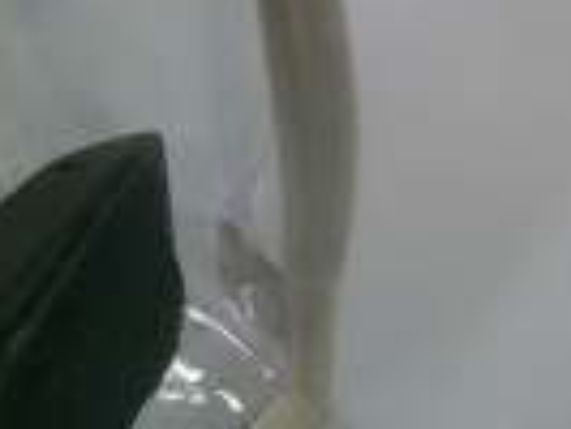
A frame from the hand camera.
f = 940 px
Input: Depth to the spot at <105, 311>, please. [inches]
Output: ~3.3 in.
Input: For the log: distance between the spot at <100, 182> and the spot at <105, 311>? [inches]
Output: ~0.5 in.
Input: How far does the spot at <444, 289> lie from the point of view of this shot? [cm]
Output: ~24.9 cm.
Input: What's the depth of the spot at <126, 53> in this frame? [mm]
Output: ~270 mm.
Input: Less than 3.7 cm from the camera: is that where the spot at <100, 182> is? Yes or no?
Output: No.
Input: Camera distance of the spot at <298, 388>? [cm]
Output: ~22.3 cm.
